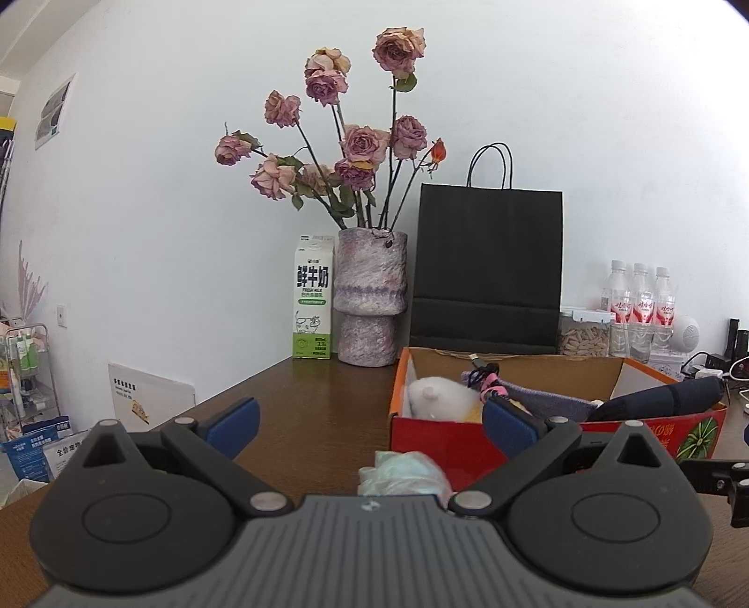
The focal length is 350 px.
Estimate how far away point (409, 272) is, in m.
0.66
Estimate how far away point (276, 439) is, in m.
0.33
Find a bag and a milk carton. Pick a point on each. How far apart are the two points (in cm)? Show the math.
Bag: at (487, 281), depth ≈ 56.2 cm
Milk carton: at (313, 260), depth ≈ 64.0 cm
Offset across the image ≈ 30.5 cm
Depth offset = 64.0 − 56.2 = 7.8 cm
Distance = √(offset across the image² + depth offset²) = √(30.5² + 7.8²) = 31.5 cm
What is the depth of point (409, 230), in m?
0.69
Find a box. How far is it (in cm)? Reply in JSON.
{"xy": [461, 448], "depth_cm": 22.3}
